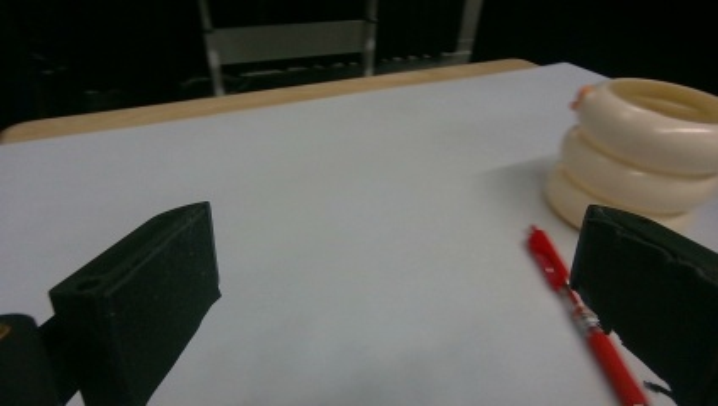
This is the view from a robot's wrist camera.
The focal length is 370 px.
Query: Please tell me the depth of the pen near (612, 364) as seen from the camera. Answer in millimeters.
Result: Close to 194 millimeters.
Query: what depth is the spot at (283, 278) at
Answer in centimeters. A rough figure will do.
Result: 24 centimeters or so.
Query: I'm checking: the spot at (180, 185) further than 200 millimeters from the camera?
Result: Yes.
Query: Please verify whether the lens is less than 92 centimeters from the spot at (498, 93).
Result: Yes.
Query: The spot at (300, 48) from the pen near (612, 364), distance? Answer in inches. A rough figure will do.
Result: Looks like 71 inches.
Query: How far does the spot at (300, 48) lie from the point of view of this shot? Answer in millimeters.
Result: Somewhere near 1737 millimeters.
